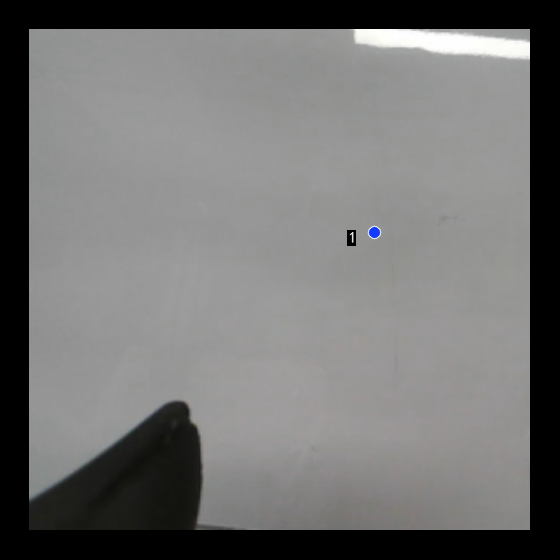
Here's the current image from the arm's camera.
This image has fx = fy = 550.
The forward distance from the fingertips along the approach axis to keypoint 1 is 20.7 cm.
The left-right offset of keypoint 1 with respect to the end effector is 0.4 cm right.
